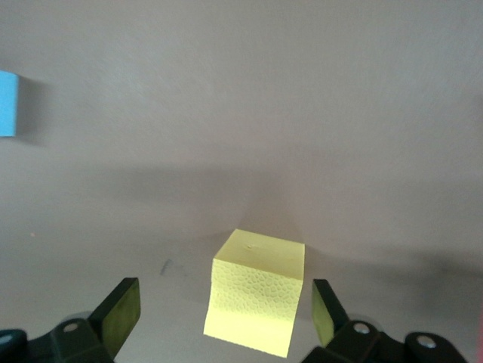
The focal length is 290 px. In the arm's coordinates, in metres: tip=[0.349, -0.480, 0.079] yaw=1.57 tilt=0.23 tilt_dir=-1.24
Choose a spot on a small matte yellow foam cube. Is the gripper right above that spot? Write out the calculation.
Small matte yellow foam cube: pixel (257, 272)
Going straight down, the gripper lands at: (234, 278)
Offset right in the picture ≈ 0.015 m
Offset up in the picture ≈ 0.005 m
Picture right, in the arm's axes = (cos(yaw), sin(yaw)) = (cos(1.57), sin(1.57)) = (0.001, 1.000)
Picture up, in the arm's axes = (-sin(yaw), cos(yaw)) = (-1.000, 0.001)
Move = offset right × picture right + offset up × picture up = 0.015 × (0.001, 1.000) + 0.005 × (-1.000, 0.001) = (-0.005, 0.015) m
New position = tip + move = (0.349, -0.480) + (-0.005, 0.015) = (0.344, -0.465) m
Distance to move = √((-0.005)² + 0.015²) = 0.016 m
Lined up (within 0.02 m)? 0.016 < 0.02, so yes
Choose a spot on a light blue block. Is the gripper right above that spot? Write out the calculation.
Light blue block: pixel (7, 111)
Going straight down, the gripper lands at: (234, 278)
Offset right in the picture ≈ -0.233 m
Offset up in the picture ≈ 0.116 m
Picture right, in the arm's axes = (cos(yaw), sin(yaw)) = (cos(1.57), sin(1.57)) = (0.001, 1.000)
Picture up, in the arm's axes = (-sin(yaw), cos(yaw)) = (-1.000, 0.001)
Move = offset right × picture right + offset up × picture up = -0.233 × (0.001, 1.000) + 0.116 × (-1.000, 0.001) = (-0.116, -0.233) m
New position = tip + move = (0.349, -0.480) + (-0.116, -0.233) = (0.233, -0.713) m
Distance to move = √((-0.116)² + (-0.233)²) = 0.260 m
Lined up (within 0.02 m)? 0.260 ≥ 0.02, so no
